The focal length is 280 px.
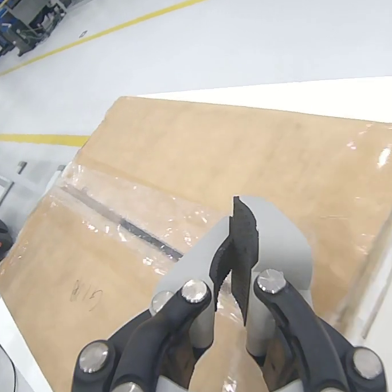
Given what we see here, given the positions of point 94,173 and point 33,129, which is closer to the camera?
point 94,173

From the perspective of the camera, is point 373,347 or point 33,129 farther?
point 33,129

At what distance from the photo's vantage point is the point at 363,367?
0.193 ft

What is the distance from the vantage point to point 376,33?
1.193m

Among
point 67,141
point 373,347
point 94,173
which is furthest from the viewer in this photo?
point 67,141

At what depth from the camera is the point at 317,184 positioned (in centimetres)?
14.6

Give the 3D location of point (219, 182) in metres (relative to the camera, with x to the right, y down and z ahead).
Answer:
(0.014, -0.008, 0.190)

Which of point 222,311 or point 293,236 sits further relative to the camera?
point 222,311

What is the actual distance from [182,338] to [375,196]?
0.111 meters

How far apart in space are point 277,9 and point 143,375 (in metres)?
2.070

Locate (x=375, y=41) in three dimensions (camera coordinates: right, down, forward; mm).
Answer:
(798, -706, 1175)

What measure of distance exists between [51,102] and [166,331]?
3301 mm

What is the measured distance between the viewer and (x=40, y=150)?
8.079 feet

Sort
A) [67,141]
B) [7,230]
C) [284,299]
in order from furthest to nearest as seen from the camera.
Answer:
[67,141] > [7,230] > [284,299]

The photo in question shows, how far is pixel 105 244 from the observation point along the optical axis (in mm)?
225

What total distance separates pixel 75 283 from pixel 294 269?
19.1cm

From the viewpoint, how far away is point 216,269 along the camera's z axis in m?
0.095

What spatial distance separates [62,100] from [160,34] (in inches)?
43.46

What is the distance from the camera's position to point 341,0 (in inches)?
56.23

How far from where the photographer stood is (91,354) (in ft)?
0.234

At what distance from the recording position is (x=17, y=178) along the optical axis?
1846 millimetres

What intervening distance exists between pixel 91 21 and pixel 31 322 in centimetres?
418.4

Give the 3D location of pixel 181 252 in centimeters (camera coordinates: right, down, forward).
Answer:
(-1.1, 3.8, 17.9)
